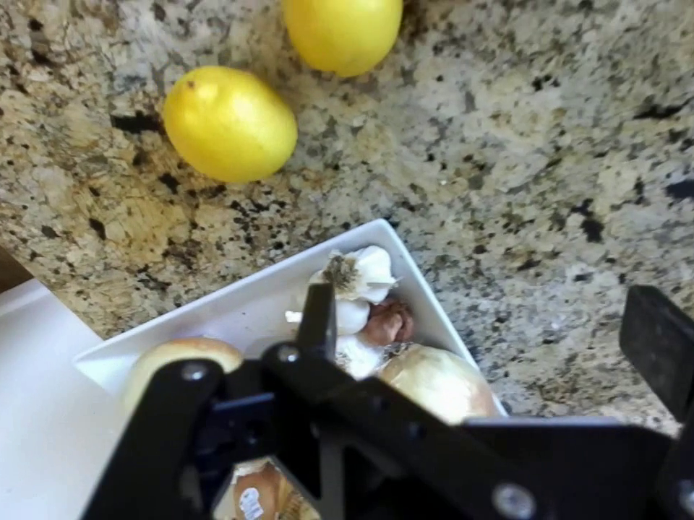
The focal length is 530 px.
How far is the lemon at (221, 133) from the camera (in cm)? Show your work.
True size ≈ 5.8 cm
Opposite edges: (195, 167), (262, 82)
Apparent size = √((262 − 195)² + (167 − 82)²) = 108 px
Distance = focal length × true size / apparent size = 530 × 5.8 / 108 = 28.5 cm
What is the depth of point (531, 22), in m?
0.292
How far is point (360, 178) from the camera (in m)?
0.348
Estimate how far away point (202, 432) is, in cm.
9.4
